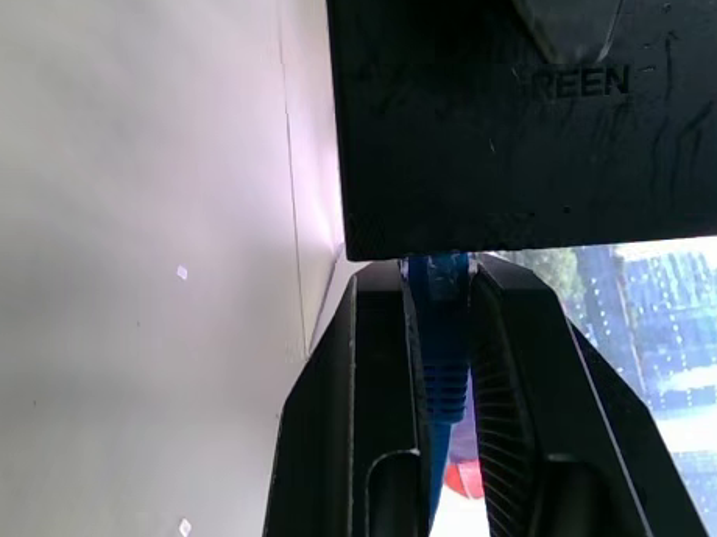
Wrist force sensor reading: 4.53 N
How far away does the spot at pixel (357, 81) sit from the point where this was shot? Answer in centimeters. A rough figure will do. Write numbers in words.
eight centimetres

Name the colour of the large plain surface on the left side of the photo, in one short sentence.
The surface is a pale greyish white.

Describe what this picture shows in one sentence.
Two dark gripper fingers with a blue object between them are seen beneath a black panel, next to a plain pale surface and a bright window-like area on the right.

From the camera, how far is the spot at pixel (446, 221)? Answer in centimeters. A rough figure will do. Write numbers in words.
eight centimetres

please estimate depth for the spot at pixel (455, 287)
Answer in centimeters. A rough figure will do. Write numbers in words.
nine centimetres

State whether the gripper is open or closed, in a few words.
Mostly closed, with a narrow gap.

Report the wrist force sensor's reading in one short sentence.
The wrist force sensor reads 4.53 N.

Less than 10 centimetres from the camera: is that where the spot at (554, 81) is? True or false?
true

